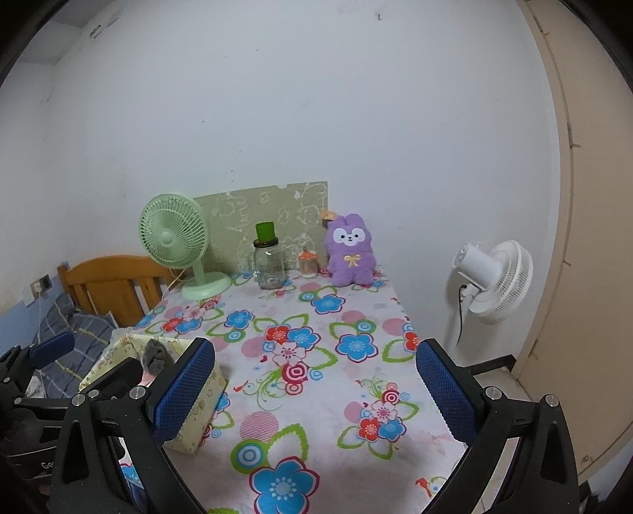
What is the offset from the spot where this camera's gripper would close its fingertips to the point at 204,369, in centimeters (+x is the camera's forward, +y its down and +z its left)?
(-3.2, 0.8, 5.1)

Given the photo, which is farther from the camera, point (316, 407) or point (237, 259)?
point (237, 259)

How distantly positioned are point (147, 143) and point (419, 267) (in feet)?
3.626

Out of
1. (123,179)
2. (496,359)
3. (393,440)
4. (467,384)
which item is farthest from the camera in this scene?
(496,359)

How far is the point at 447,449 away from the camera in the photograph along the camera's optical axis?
21.9cm

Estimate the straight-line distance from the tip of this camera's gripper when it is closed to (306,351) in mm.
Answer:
338

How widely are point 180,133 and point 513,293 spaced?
45.83 inches

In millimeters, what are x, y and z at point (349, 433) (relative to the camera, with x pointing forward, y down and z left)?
(275, 221, -48)

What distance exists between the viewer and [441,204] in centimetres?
73.0

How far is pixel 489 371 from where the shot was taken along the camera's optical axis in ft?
3.493

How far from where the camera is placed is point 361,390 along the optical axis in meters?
0.346

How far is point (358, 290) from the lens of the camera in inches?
25.80

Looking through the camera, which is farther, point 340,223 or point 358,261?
point 340,223

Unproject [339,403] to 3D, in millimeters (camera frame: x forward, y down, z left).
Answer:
(328, 200, -38)

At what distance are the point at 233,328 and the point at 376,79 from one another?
0.832 metres

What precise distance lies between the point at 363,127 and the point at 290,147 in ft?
0.776

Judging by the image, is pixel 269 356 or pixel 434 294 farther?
pixel 434 294

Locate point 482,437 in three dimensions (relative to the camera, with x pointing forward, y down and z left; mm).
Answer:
(45, 48, -48)

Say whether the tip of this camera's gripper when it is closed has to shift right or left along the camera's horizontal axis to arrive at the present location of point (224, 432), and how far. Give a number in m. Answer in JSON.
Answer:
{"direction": "left", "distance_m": 0.132}

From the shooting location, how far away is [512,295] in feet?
1.710

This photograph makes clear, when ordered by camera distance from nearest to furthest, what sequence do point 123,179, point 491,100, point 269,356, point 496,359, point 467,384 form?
point 467,384
point 269,356
point 491,100
point 123,179
point 496,359

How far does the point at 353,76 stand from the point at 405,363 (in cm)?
79.6

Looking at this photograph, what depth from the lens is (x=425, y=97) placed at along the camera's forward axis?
587mm

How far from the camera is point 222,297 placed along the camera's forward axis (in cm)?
67.9

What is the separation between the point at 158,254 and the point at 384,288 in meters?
0.636

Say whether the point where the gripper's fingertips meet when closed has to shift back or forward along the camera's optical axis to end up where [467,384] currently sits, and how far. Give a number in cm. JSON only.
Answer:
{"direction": "back", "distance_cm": 6.0}

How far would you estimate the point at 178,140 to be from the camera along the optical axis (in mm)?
655
